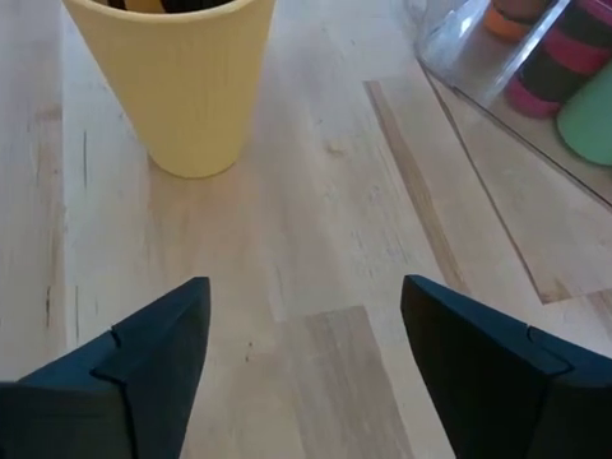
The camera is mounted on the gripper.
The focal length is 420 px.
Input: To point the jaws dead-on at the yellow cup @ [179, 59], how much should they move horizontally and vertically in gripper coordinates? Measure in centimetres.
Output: Left 4.3 cm, up 6.0 cm
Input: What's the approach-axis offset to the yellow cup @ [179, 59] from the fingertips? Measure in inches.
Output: 2.0 in
